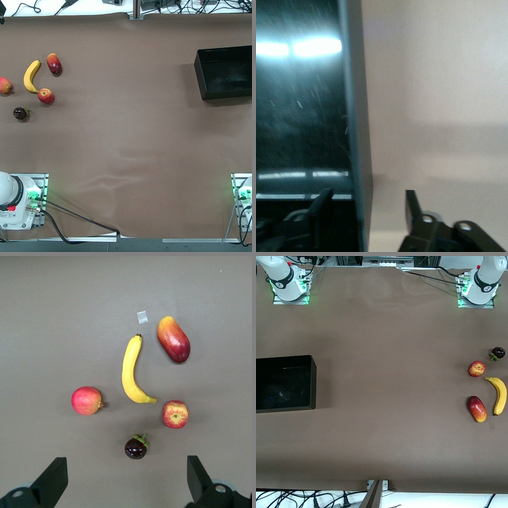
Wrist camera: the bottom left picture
The TCP reaches the small white tag @ (142,317) after a tool-frame translation of 1.4 cm to the right, 20.6 cm up and 39.3 cm forward.
Projected onto the approach axis, the distance from the fingertips to the banana @ (132,369) comes to 37.4 cm.
